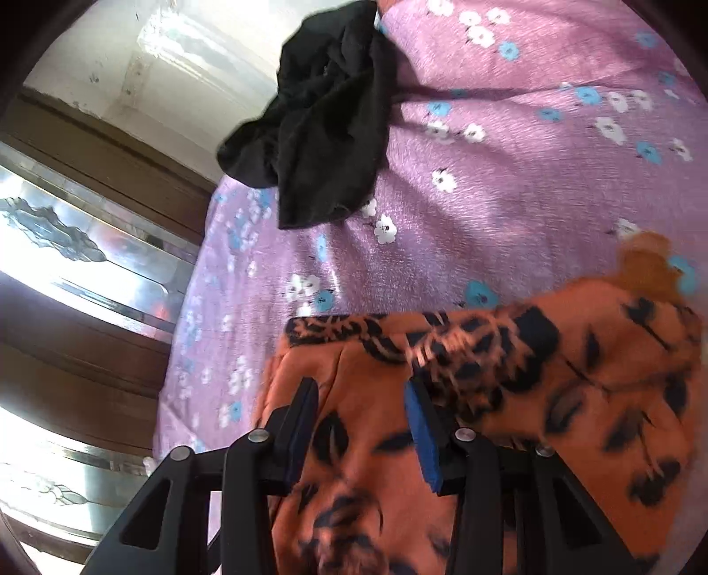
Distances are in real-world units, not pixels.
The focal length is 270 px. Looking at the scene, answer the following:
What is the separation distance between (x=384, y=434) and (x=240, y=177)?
1.003 feet

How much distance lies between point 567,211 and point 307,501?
0.21m

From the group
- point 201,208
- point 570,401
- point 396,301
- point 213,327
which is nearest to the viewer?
point 570,401

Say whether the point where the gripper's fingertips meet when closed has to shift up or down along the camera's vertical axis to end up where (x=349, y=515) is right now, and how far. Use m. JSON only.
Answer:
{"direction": "down", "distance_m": 0.054}

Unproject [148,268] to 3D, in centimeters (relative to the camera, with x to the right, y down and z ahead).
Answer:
(-64.2, -12.8, 64.1)

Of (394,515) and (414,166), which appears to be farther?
(414,166)

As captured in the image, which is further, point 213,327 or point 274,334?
point 213,327

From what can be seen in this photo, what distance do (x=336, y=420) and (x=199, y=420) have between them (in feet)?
0.92

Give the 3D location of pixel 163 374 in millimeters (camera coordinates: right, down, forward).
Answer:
(-605, 198, 667)

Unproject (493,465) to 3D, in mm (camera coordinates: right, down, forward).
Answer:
(39, 45, 62)

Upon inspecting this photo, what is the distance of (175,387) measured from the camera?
377 mm

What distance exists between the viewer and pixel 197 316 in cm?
39.8

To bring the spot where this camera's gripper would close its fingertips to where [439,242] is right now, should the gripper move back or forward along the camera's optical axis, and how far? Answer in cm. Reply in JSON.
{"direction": "forward", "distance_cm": 3.7}

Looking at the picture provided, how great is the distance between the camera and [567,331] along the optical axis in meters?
0.09

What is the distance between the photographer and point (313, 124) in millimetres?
210

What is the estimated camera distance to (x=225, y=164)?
0.839 ft

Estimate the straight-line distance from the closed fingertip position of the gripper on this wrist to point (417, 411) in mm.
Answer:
39

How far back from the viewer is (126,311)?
23.11 inches

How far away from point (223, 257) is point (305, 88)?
283 mm

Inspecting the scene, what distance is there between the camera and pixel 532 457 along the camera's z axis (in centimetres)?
6.4

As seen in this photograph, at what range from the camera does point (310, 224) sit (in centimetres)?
24.5

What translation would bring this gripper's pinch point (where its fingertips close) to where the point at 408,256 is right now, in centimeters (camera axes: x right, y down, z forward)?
(3.2, -7.3, 4.9)

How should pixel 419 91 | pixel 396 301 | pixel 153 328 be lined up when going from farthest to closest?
1. pixel 153 328
2. pixel 419 91
3. pixel 396 301

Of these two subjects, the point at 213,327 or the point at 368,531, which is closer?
the point at 368,531

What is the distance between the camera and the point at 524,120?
136mm

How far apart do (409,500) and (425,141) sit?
0.24 m

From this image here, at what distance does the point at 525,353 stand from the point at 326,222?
0.20m
